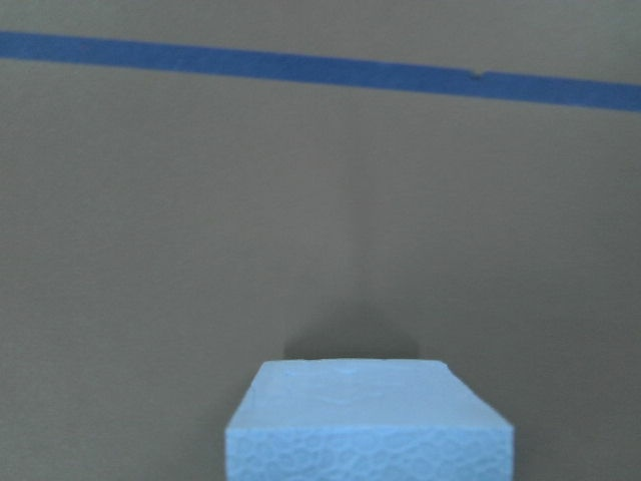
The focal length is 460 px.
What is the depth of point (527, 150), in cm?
18.5
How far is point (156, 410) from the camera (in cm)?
17.9
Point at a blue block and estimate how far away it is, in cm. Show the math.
Position in the image: (328, 420)
Opposite edges: (231, 419), (504, 419)
Apparent size = 504 - 231 = 273 px
Actual size ≈ 6.8 cm
Depth = focal length * actual size / apparent size = 460 * 6.8 / 273 = 11.5 cm
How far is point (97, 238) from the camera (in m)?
0.18
